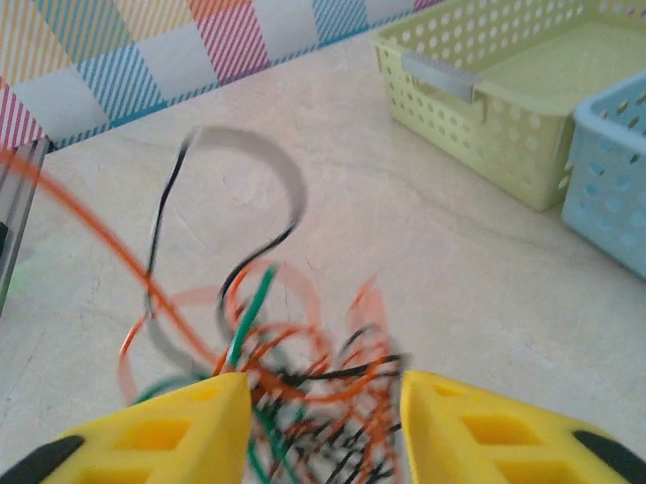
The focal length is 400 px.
Question: Advancing 7 centimeters: do the gripper fingertips stop short of the blue basket at 604,209? Answer in JSON.
Answer: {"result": true}

Question: In the picture, would the pale green basket at 482,101 be moved right or left to get to the blue basket at 604,209? Answer in JSON.
Answer: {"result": "right"}

Question: Starting at the pale green basket at 482,101 in the picture, would you move down or up to reach the blue basket at 604,209? Answer in JSON.
Answer: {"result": "down"}

